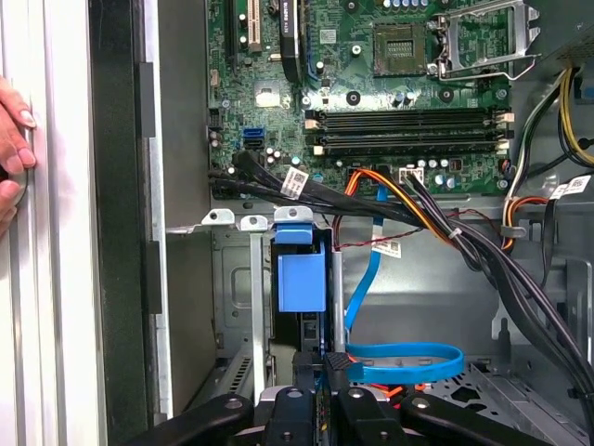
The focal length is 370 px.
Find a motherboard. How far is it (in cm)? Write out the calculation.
Location: (327, 87)
Opposite edges: (209, 97), (509, 97)
Apparent size = 509 - 209 = 300 px
Physical size ≈ 24.5 cm
Distance = focal length * physical size / apparent size = 370 * 24.5 / 300 = 30.2 cm
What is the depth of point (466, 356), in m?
0.32
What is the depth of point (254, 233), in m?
0.17
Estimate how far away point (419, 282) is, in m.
0.32
